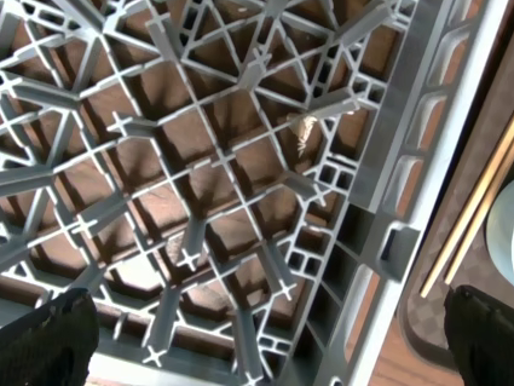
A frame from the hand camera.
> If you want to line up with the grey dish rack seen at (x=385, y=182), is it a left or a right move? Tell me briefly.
The answer is right.
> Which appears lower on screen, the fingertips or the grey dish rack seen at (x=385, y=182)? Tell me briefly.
The fingertips are lower in the image.
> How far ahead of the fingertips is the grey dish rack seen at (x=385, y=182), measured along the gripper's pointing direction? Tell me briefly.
Around 15.2 cm to go.
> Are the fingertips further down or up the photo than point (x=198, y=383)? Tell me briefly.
In the photo, the fingertips appear further up.
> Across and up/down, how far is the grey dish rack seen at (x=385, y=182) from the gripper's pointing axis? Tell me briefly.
Go 7.5 cm right and 4.6 cm down.
